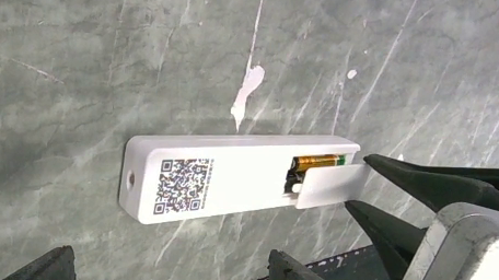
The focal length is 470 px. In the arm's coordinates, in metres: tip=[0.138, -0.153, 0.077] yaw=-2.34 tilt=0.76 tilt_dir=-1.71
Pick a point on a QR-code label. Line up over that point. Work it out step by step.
QR-code label: at (182, 178)
Spot straight below the gripper: (73, 182)
Gap right in the picture ≈ 0.041 m
Gap up in the picture ≈ -0.001 m
Picture right, in the arm's axes = (cos(yaw), sin(yaw)) = (cos(-2.34), sin(-2.34)) = (-0.696, -0.718)
Picture up, in the arm's axes = (-sin(yaw), cos(yaw)) = (0.718, -0.696)
Move = gap right × picture right + gap up × picture up = 0.041 × (-0.696, -0.718) + (-0.001) × (0.718, -0.696) = (-0.029, -0.029) m
Target = tip + move = (0.138, -0.153) + (-0.029, -0.029) = (0.109, -0.182) m
Distance to move = √((-0.029)² + (-0.029)²) = 0.041 m
Lined up to begin with (within 0.02 m)? 0.041 ≥ 0.02, so no
